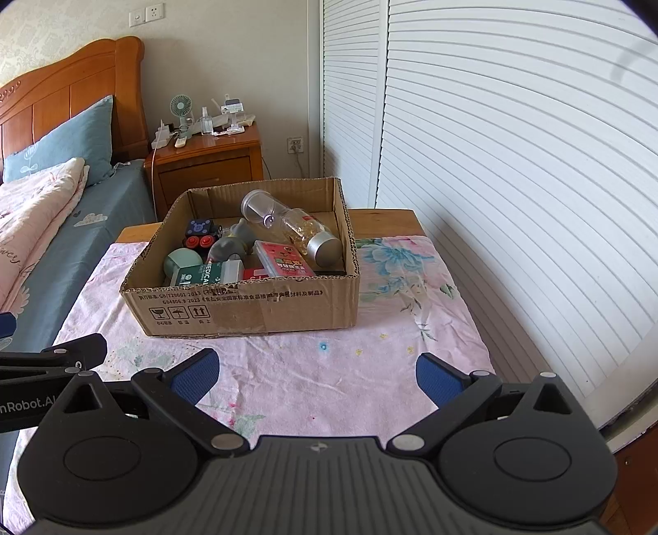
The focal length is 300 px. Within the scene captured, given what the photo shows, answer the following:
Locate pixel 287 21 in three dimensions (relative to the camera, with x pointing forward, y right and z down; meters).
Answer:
(1.048, -0.143, -1.231)

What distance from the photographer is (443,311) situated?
0.342 m

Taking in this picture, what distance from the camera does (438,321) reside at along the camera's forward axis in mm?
333

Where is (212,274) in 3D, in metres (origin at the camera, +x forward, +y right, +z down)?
(0.325, -0.116, -0.010)

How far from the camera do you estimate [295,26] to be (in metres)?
1.074

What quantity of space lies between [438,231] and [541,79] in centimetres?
38.9

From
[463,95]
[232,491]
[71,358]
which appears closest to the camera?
[232,491]

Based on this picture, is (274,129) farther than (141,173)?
Yes

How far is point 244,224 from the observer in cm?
38.2

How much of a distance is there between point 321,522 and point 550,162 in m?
0.434

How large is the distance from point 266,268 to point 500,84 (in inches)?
16.76

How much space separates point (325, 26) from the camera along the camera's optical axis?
1.011 m

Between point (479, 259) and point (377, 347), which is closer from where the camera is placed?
point (377, 347)

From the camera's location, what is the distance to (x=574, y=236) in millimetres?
279

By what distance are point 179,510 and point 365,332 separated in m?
0.308

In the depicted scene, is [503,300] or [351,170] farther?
[351,170]

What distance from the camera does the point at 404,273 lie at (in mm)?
400

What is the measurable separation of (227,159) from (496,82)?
1001 millimetres

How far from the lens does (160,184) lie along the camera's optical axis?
3.523 feet

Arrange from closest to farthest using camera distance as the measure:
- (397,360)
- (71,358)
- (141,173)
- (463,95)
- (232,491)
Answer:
(232,491) < (71,358) < (397,360) < (463,95) < (141,173)

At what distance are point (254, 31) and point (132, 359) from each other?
4.806 ft

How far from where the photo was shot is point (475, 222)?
18.85 inches

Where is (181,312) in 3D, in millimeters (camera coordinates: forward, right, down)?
(301, -143, 31)
